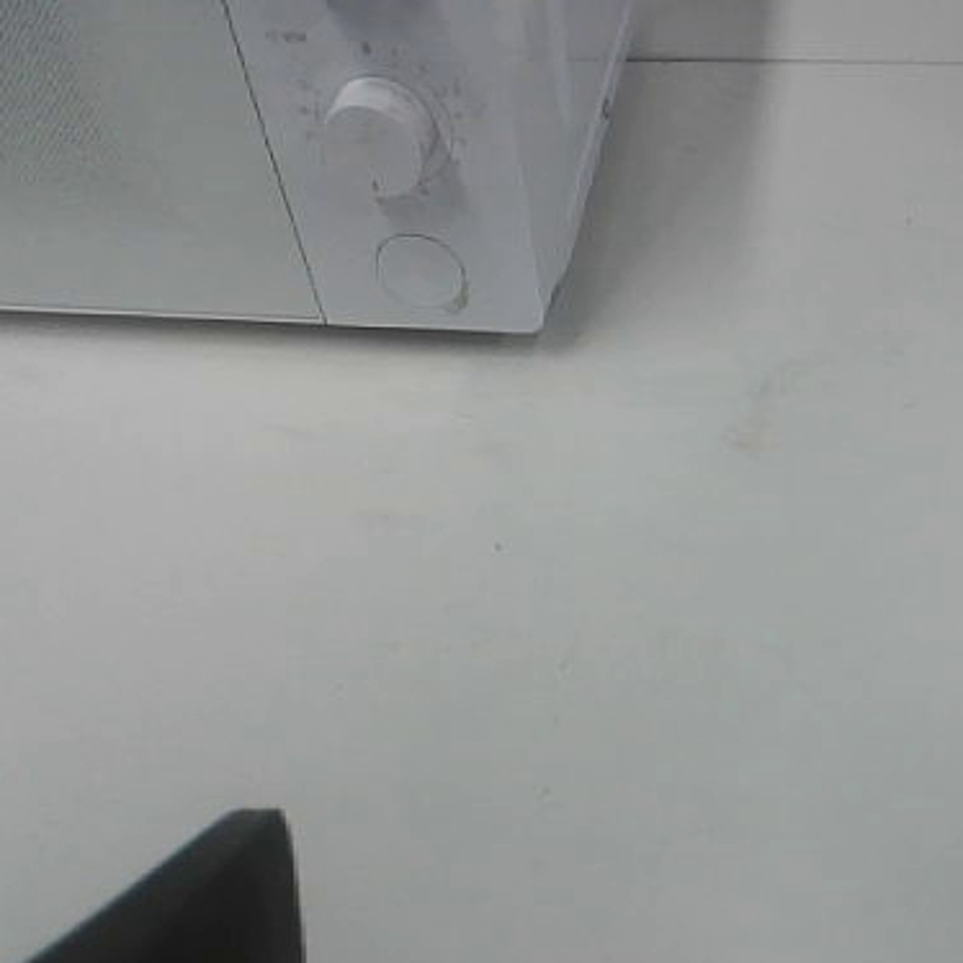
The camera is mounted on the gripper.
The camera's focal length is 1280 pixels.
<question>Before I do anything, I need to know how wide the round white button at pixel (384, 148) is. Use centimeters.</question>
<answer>Approx. 4.1 centimeters.</answer>
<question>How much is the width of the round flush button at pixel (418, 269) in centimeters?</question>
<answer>Approx. 3.6 centimeters.</answer>
